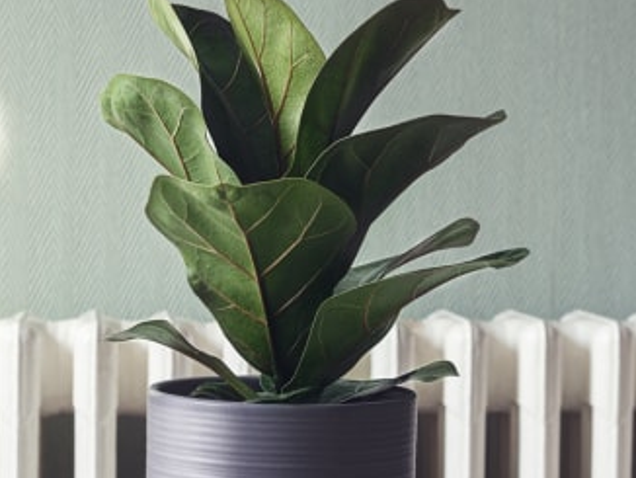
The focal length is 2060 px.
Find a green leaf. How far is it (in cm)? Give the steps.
Pixel: (373, 317)
Edge pixels: (283, 387), (527, 250)
Size in the image = sqrt((527 - 283)^2 + (387 - 250)^2) = 280 px
Physical size: about 15.6 cm
Depth = focal length * physical size / size in the image = 2060 * 15.6 / 280 = 114.8 cm
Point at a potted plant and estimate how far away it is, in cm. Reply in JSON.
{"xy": [301, 324], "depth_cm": 117.2}
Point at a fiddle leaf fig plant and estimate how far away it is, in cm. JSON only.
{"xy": [289, 188], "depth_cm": 109.1}
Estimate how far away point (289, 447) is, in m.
1.14
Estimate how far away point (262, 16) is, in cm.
115.5
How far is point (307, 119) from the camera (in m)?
1.16
